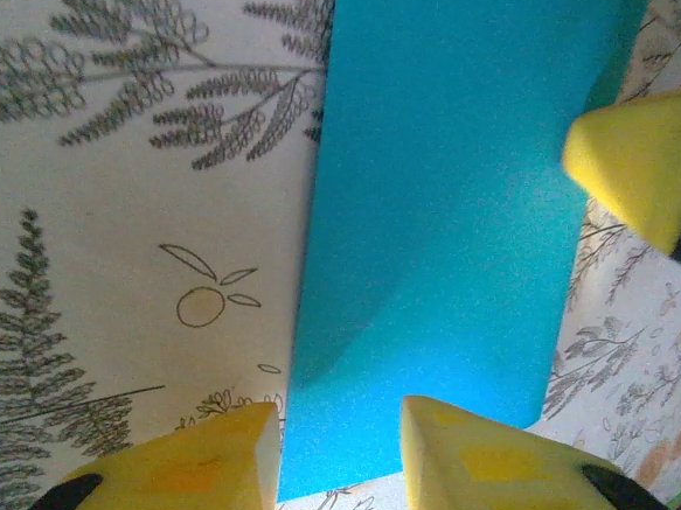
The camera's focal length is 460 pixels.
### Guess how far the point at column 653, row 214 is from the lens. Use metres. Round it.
It's 0.10 metres away.

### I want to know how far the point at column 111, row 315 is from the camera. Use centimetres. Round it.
Approximately 7 centimetres.

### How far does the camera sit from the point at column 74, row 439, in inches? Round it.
Roughly 3 inches from the viewpoint.

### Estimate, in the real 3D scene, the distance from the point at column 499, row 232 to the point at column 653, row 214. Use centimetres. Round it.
Looks like 3 centimetres.

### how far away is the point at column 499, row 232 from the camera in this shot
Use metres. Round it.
Approximately 0.12 metres.

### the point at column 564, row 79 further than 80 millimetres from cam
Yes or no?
Yes.

